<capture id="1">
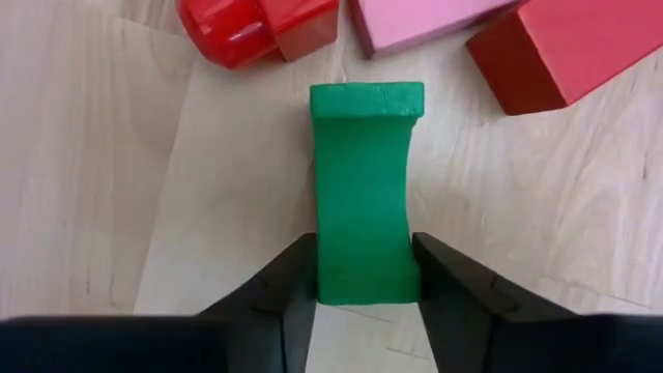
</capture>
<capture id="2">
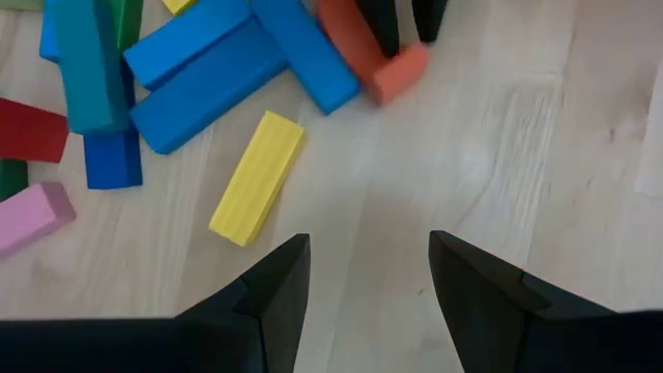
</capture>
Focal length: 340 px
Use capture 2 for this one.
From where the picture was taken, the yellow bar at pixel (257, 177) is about one hundred eighty millimetres away.
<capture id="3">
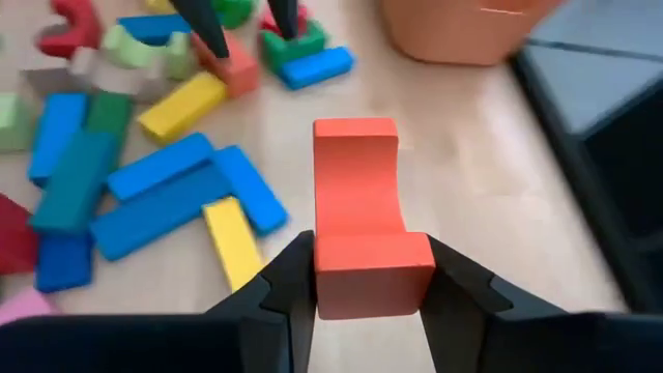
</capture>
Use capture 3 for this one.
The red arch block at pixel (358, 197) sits one hundred twelve millimetres from the camera.
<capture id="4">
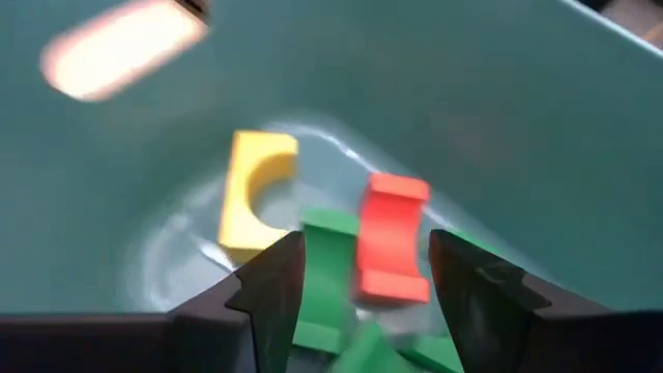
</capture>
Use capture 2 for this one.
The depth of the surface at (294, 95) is one hundred ninety-five millimetres.
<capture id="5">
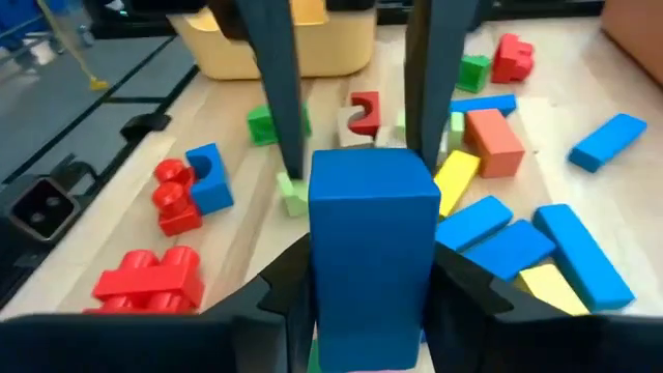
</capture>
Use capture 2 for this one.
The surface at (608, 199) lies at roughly one hundred eighty-one millimetres from the camera.
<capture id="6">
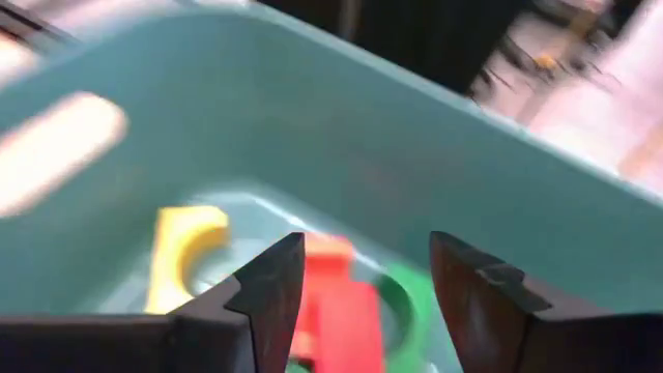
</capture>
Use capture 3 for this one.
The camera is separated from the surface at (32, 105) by two hundred sixty-two millimetres.
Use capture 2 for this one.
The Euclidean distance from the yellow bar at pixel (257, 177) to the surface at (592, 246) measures one hundred eighty-five millimetres.
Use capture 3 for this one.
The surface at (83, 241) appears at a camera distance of two hundred eleven millimetres.
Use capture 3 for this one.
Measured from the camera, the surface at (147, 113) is two hundred sixty-two millimetres away.
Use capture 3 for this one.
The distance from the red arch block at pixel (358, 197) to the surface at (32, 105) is two hundred ninety-six millimetres.
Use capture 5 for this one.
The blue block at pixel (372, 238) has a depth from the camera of seventy-eight millimetres.
